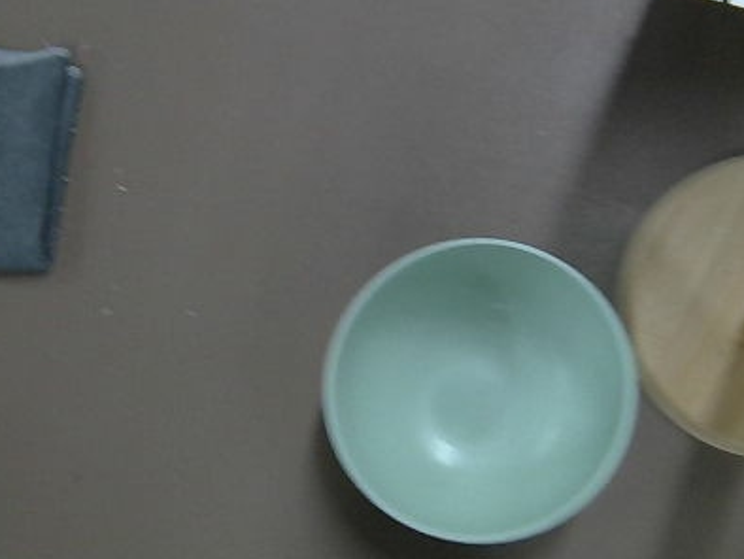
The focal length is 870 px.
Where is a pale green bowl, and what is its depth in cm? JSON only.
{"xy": [480, 388], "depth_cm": 42.8}
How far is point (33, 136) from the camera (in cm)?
47.2
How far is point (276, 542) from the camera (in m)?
0.44
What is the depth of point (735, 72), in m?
0.45
